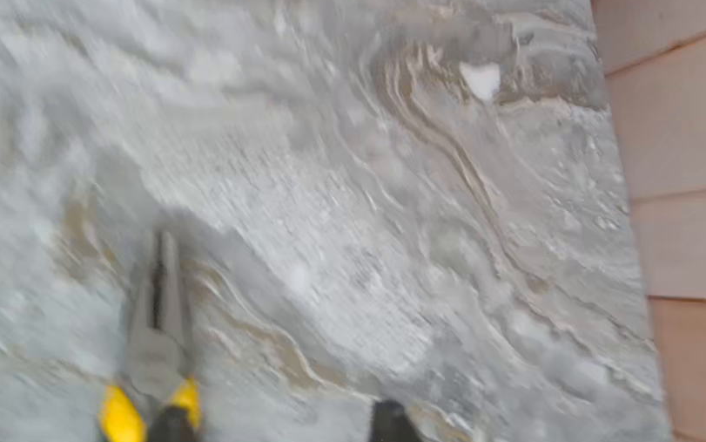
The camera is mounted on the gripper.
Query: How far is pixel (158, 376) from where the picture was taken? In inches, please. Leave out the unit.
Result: 9.2
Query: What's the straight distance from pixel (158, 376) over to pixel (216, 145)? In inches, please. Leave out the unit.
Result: 3.5
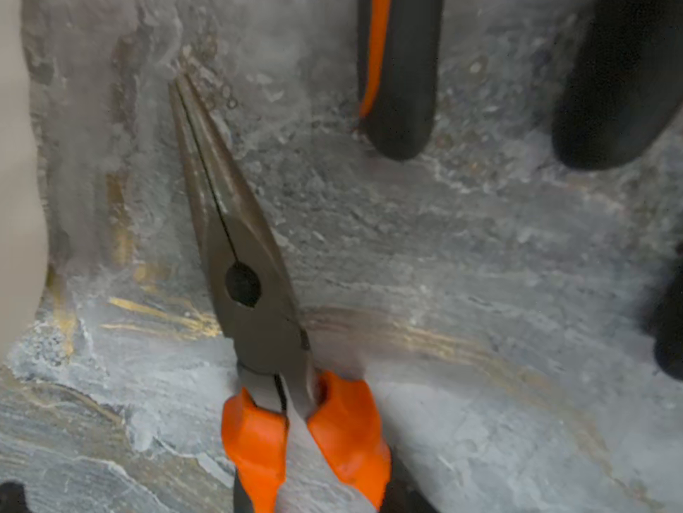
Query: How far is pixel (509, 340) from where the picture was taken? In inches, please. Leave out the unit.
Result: 5.3
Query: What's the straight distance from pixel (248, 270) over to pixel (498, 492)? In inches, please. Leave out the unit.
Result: 3.8
